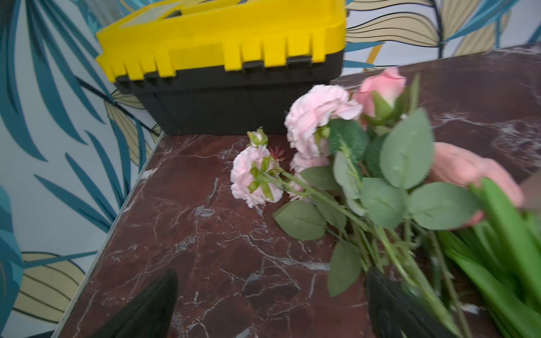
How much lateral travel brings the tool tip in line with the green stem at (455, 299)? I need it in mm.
I need to move sideways to line up with the green stem at (455, 299), and the move is 152 millimeters right.
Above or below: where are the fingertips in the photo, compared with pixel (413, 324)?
The fingertips appear above pixel (413, 324) in the photo.
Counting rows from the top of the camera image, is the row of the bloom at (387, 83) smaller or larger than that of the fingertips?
The row number is smaller for the bloom at (387, 83).
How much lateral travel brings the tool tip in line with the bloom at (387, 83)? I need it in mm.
I need to move sideways to line up with the bloom at (387, 83), and the move is 133 millimeters right.
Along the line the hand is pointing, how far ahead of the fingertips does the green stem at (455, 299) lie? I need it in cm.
The approach-axis offset between the TCP and the green stem at (455, 299) is 3 centimeters.
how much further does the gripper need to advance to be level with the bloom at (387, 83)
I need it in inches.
The approach depth from the fingertips to the bloom at (387, 83) is about 7 inches.
